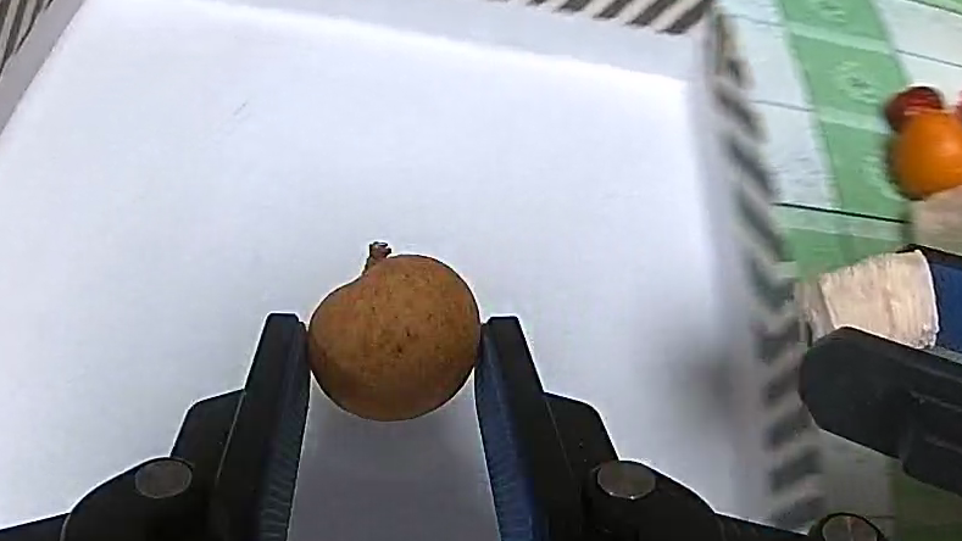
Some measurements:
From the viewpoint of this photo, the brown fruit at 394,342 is 10.9 cm away.
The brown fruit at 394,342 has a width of 2.7 cm.
